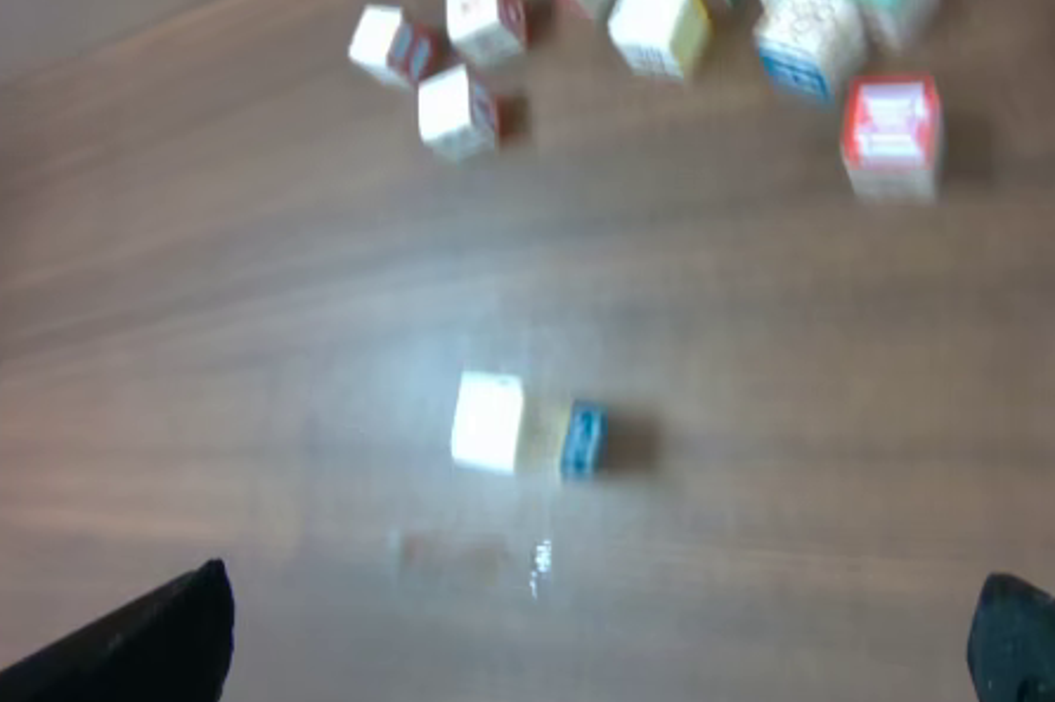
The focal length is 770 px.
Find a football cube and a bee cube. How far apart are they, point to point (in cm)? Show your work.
Football cube: at (457, 107), depth ≈ 38.7 cm
Bee cube: at (396, 50), depth ≈ 42.5 cm
Gap in the image plane ≈ 5.9 cm
Depth gap = 42.5 - 38.7 = 3.8 cm
Total distance = √(gap in the image plane² + depth gap²) = √(5.9² + 3.8²) = 7.0 cm
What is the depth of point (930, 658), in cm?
25.9
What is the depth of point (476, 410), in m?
0.37
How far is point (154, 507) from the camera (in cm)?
46.8
